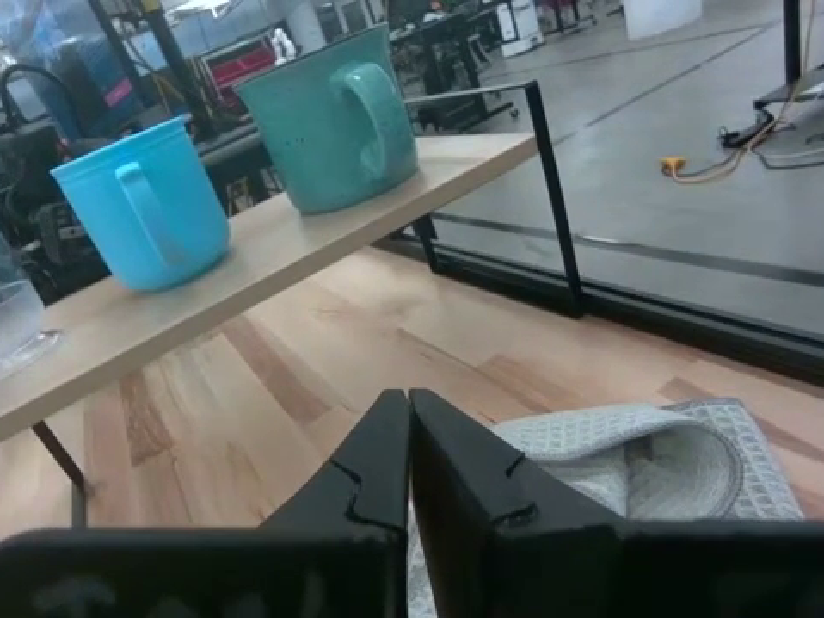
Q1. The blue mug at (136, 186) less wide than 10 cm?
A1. yep

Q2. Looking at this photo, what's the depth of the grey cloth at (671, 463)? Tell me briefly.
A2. It's about 25.7 cm away.

